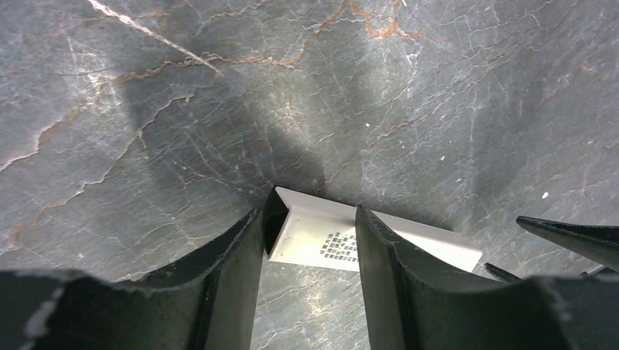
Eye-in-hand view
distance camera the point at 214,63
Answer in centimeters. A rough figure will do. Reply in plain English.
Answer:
12 cm.
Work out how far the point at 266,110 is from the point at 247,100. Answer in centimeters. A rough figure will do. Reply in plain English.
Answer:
1 cm or so.
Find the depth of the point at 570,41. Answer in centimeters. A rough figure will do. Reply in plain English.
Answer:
20 cm, roughly.
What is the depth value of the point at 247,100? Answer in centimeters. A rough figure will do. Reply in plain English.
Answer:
13 cm, roughly.
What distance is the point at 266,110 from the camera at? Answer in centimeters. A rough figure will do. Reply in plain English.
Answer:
Approximately 14 cm.
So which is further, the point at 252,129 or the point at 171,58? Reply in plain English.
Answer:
The point at 252,129 is farther.
